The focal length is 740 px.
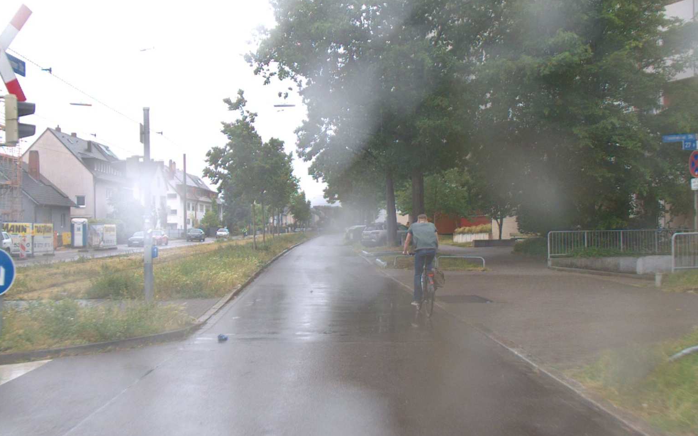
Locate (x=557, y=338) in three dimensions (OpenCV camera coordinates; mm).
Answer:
(2718, 1500, 9715)

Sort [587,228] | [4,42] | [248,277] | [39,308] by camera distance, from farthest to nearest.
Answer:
[587,228] → [248,277] → [39,308] → [4,42]

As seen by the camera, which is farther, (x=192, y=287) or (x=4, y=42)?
(x=192, y=287)

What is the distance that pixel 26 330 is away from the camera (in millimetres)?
9539

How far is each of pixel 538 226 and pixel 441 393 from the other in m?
19.8

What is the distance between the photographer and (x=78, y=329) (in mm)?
9383

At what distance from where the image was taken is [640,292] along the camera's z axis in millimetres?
16127

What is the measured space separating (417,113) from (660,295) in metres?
16.4

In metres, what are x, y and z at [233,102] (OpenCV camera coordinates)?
(-5.53, -5.27, 35.18)

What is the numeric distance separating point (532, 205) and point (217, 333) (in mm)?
22589

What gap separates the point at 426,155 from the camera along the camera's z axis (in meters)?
29.7

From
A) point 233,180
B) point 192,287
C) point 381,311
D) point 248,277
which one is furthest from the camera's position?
point 233,180

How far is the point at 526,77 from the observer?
23.2 m

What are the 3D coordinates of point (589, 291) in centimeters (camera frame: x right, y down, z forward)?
(537, 156, 1662)

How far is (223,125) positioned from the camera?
3497cm

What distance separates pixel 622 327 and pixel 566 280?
9.47 metres

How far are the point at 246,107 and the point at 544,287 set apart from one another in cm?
2098

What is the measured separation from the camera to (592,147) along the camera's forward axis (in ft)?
88.7

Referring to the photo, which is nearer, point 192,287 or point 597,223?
point 192,287

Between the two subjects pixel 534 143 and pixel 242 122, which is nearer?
pixel 534 143

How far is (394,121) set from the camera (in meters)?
27.6

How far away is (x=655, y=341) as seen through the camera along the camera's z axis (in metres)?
8.20

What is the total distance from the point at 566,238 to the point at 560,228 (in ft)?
1.39
